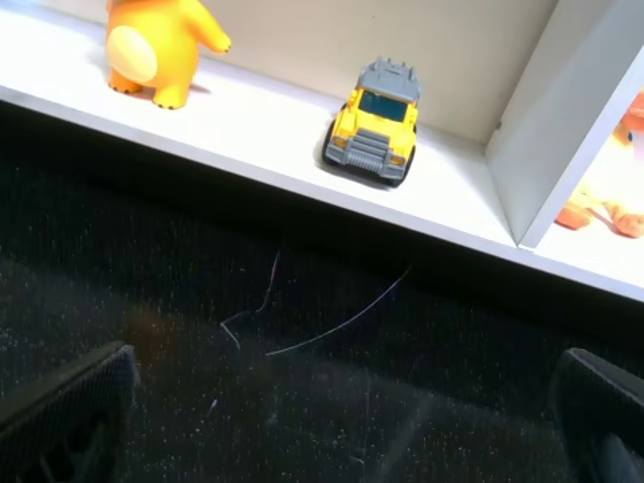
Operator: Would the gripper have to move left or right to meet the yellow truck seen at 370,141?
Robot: Hmm, right.
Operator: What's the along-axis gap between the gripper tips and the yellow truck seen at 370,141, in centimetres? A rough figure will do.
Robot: That'd be 22 cm.
